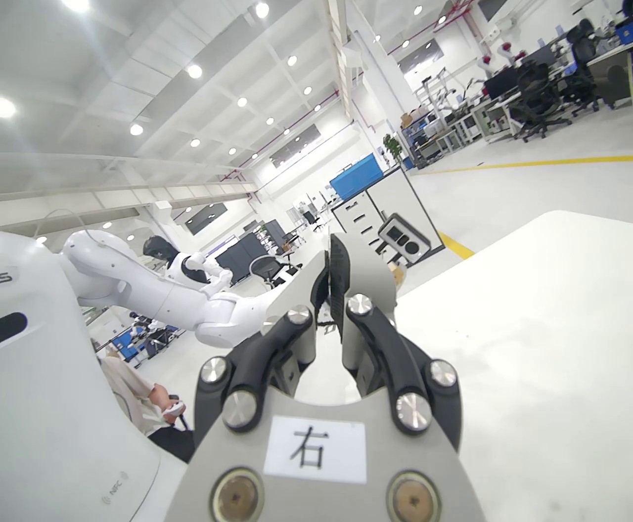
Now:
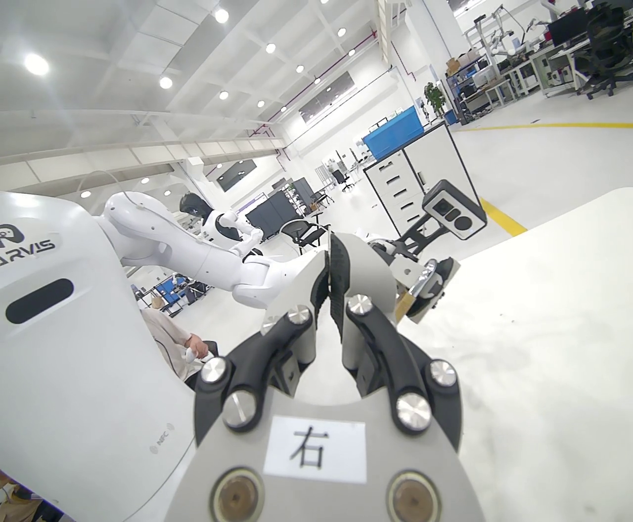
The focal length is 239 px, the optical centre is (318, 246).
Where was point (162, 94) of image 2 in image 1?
[132, 140]
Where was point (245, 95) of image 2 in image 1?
[217, 143]
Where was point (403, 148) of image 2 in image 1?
[366, 189]
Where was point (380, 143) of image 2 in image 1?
[345, 185]
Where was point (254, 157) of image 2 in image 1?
[225, 200]
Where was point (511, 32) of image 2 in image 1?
[454, 90]
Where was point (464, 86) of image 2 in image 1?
[417, 137]
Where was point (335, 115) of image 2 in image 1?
[304, 162]
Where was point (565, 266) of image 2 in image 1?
[508, 282]
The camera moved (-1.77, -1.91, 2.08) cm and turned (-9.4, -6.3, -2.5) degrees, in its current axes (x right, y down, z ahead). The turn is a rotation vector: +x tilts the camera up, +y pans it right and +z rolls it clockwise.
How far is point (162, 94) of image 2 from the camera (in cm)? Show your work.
Match in image 1: (132, 140)
Lens distortion: too large to triangulate
Depth by eye ~ 363.7 cm
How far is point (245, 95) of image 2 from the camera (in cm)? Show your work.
Match in image 1: (217, 143)
Lens distortion: small
Without the rotation = (217, 143) rotated by (9.4, 6.3, 2.5) degrees = (245, 94)
Shift in y = 94 - 95 = -1 px, too small to triangulate
Depth by eye ~ 505.1 cm
